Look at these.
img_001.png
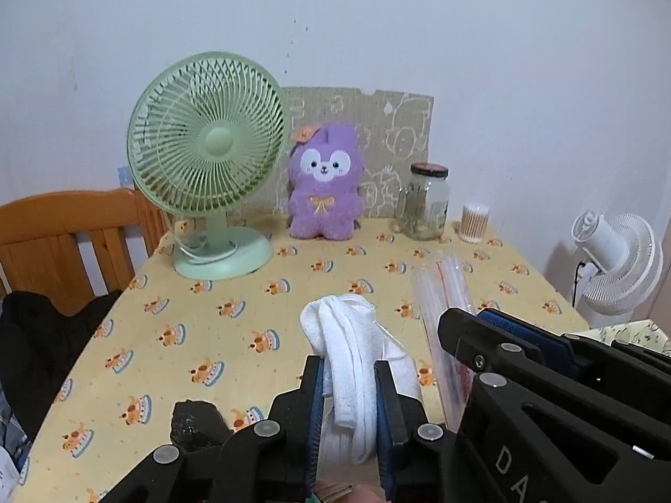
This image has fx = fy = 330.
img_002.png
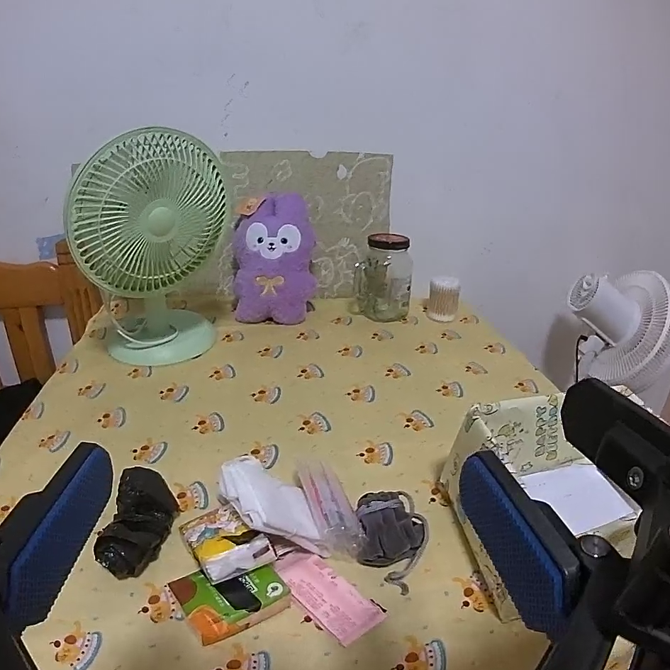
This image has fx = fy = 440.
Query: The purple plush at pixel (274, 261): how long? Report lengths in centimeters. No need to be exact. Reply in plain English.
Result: From one end to the other, the purple plush at pixel (274, 261) is roughly 23 centimeters.
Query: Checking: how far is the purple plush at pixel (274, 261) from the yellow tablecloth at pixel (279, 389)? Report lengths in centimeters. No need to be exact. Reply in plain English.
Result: Measured point to point, the purple plush at pixel (274, 261) and the yellow tablecloth at pixel (279, 389) are 25 centimeters apart.
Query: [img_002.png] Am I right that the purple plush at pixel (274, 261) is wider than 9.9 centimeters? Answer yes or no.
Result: yes
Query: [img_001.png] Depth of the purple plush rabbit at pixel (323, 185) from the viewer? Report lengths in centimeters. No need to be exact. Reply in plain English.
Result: By my estimate, the purple plush rabbit at pixel (323, 185) is 57 centimeters from the camera.
